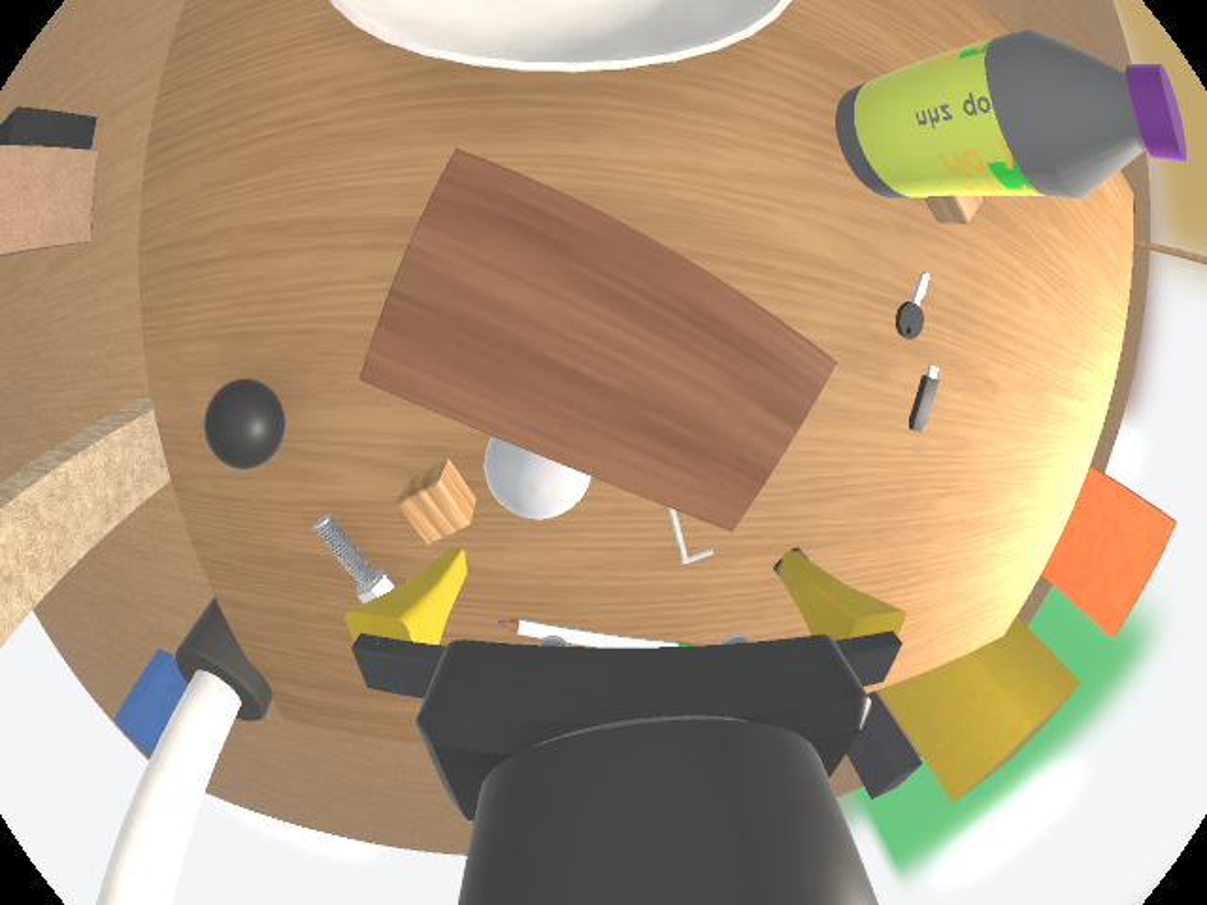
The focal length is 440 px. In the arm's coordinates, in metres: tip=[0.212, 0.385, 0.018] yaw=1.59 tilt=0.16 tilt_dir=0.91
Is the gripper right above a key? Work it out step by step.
Key: at (913, 312)
Going straight down, the gripper lands at: (595, 457)
Error right in the image ≈ 0.168 m
Error up in the image ≈ 0.081 m
Image right, in the arm's axes = (cos(yaw), sin(yaw)) = (cos(1.59), sin(1.59)) = (-0.019, 1.000)
Image up, in the arm's axes = (-sin(yaw), cos(yaw)) = (-1.000, -0.019)
Move = error right × image right + error up × image up = 0.168 × (-0.019, 1.000) + 0.081 × (-1.000, -0.019) = (-0.084, 0.166) m
Target = tip + move = (0.212, 0.385) + (-0.084, 0.166) = (0.128, 0.551) m
Distance to move = √((-0.084)² + 0.166²) = 0.186 m
Lined up (within 0.02 m)? 0.186 ≥ 0.02, so no
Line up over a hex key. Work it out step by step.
Hex key: at (681, 543)
Going straight down, the gripper lands at: (595, 457)
Error right in the image ≈ 0.045 m
Error up in the image ≈ -0.049 m
Image right, in the arm's axes = (cos(yaw), sin(yaw)) = (cos(1.59), sin(1.59)) = (-0.019, 1.000)
Image up, in the arm's axes = (-sin(yaw), cos(yaw)) = (-1.000, -0.019)
Move = error right × image right + error up × image up = 0.045 × (-0.019, 1.000) + (-0.049) × (-1.000, -0.019) = (0.048, 0.046) m
Target = tip + move = (0.212, 0.385) + (0.048, 0.046) = (0.260, 0.431) m
Distance to move = √(0.048² + 0.046²) = 0.066 m
Already lined up (within 0.02 m)? 0.066 ≥ 0.02, so no
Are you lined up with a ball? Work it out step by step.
Ball: at (530, 481)
Going straight down, the gripper lands at: (595, 457)
Error right in the image ≈ -0.029 m
Error up in the image ≈ 0.011 m, after correcting for the viewing angle (in raw pixels, the point is below the landing spot)
Image right, in the arm's axes = (cos(yaw), sin(yaw)) = (cos(1.59), sin(1.59)) = (-0.019, 1.000)
Image up, in the arm's axes = (-sin(yaw), cos(yaw)) = (-1.000, -0.019)
Move = error right × image right + error up × image up = -0.029 × (-0.019, 1.000) + 0.011 × (-1.000, -0.019) = (-0.010, -0.029) m
Target = tip + move = (0.212, 0.385) + (-0.010, -0.029) = (0.202, 0.356) m
Distance to move = √((-0.010)² + (-0.029)²) = 0.031 m
Lined up (within 0.02 m)? 0.031 ≥ 0.02, so no
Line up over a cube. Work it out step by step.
Cube: at (438, 502)
Going straight down, the gripper lands at: (595, 457)
Error right in the image ≈ -0.068 m
Error up in the image ≈ -0.008 m
Image right, in the arm's axes = (cos(yaw), sin(yaw)) = (cos(1.59), sin(1.59)) = (-0.019, 1.000)
Image up, in the arm's axes = (-sin(yaw), cos(yaw)) = (-1.000, -0.019)
Move = error right × image right + error up × image up = -0.068 × (-0.019, 1.000) + (-0.008) × (-1.000, -0.019) = (0.009, -0.068) m
Target = tip + move = (0.212, 0.385) + (0.009, -0.068) = (0.221, 0.317) m
Distance to move = √(0.009² + (-0.068)²) = 0.069 m
Already lined up (within 0.02 m)? 0.069 ≥ 0.02, so no
